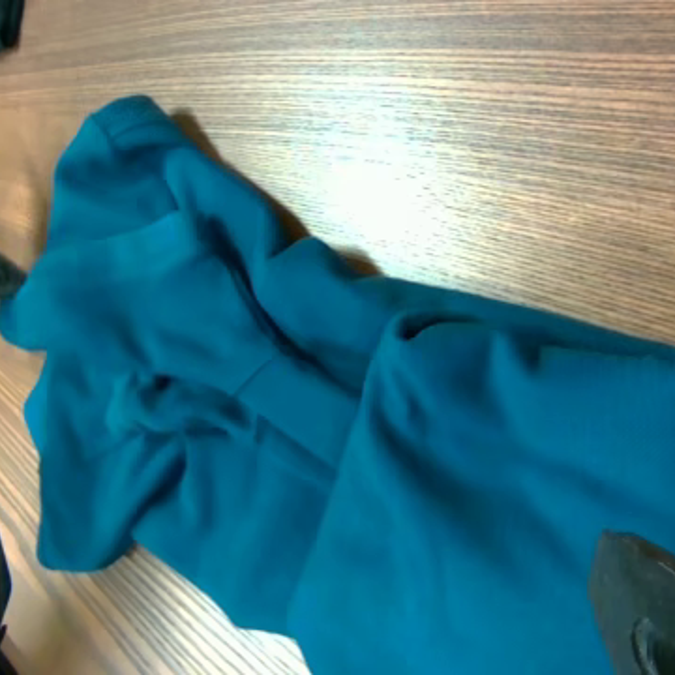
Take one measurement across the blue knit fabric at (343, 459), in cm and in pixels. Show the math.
Physical span ≈ 17.9 cm
Edge pixels: (265, 629), (423, 287)
Span in the image = √((423 - 265)² + (629 - 287)²) = 377 px
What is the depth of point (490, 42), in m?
0.248
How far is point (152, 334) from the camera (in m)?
0.329
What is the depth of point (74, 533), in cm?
39.0
